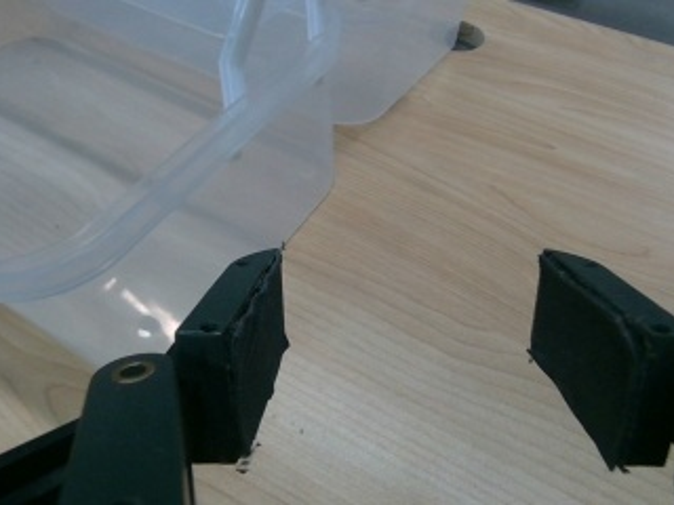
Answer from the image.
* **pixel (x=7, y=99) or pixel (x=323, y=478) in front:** pixel (x=323, y=478)
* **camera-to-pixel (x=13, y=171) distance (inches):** 11.9
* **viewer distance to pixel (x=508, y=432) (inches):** 7.8
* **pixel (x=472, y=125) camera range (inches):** 12.6
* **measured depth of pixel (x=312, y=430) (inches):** 8.0
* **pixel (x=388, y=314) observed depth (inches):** 9.2
